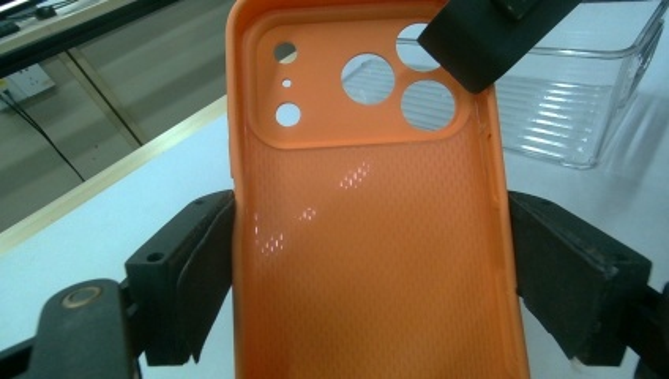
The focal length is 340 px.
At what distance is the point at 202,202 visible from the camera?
0.085 meters

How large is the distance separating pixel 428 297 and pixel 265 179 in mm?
51

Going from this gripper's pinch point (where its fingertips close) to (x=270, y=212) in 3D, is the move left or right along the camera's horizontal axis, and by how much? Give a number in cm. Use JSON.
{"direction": "left", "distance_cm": 2.7}

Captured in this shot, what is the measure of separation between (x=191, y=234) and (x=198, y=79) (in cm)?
156.2

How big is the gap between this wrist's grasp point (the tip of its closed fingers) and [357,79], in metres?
0.274

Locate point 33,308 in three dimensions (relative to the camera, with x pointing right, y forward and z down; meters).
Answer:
(-0.211, 0.239, 0.085)

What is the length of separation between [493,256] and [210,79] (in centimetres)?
159.6

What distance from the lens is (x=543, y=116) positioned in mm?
239

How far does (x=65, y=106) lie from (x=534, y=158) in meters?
1.422

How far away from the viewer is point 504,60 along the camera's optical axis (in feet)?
0.267

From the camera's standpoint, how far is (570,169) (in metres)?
0.204

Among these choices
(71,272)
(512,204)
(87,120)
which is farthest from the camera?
(87,120)

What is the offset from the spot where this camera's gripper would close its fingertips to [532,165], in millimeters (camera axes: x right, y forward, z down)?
(115, 102, -22)

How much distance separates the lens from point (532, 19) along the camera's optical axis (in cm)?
7.8

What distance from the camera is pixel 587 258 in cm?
5.9

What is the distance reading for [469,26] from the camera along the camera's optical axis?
3.04 inches

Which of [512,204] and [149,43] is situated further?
[149,43]

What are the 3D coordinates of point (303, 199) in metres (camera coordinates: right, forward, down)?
(-0.008, 0.089, 0.003)

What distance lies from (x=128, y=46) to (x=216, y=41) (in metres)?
0.353

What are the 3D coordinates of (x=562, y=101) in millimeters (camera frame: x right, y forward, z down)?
(164, 243, -62)

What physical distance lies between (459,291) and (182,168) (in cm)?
30.4

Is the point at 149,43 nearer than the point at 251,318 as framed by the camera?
No

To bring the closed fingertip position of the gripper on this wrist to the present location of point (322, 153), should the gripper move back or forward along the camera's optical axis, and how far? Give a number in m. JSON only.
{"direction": "back", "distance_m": 0.021}

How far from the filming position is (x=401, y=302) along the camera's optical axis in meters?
0.086

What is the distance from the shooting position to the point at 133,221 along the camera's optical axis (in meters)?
0.284

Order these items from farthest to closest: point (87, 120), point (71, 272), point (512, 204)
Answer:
point (87, 120), point (71, 272), point (512, 204)

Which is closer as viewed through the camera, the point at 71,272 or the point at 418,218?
the point at 418,218
